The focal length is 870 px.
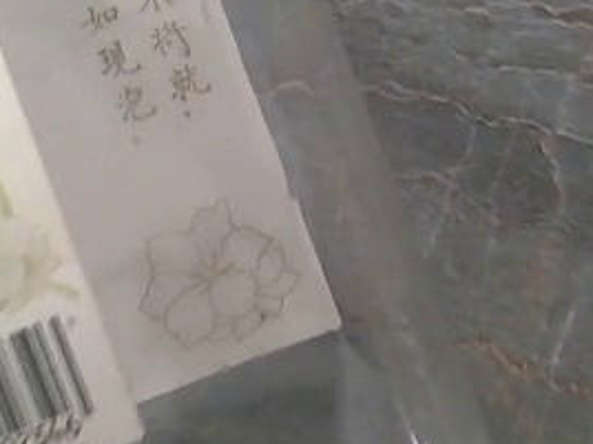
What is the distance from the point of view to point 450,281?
13.3 cm

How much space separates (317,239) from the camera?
0.436 feet

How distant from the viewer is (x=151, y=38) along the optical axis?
134 mm

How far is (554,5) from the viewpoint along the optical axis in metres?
0.14

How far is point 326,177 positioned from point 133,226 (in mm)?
30

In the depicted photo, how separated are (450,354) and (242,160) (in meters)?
0.04

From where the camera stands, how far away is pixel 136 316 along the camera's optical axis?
132 millimetres

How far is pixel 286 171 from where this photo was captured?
5.25 inches

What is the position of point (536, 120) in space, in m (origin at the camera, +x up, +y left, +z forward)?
(0.015, -0.037, 0.134)

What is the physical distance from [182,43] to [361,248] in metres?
0.04

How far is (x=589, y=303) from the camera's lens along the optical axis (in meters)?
0.13

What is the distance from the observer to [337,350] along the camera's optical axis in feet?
0.43

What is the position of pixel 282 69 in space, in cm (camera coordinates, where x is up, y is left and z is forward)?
(2.3, 0.2, 13.4)

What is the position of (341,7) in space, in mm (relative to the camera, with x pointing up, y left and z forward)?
(32, -7, 135)

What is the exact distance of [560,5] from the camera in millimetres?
136

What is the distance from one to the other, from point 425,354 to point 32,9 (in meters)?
0.08

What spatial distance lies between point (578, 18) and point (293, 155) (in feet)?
0.16
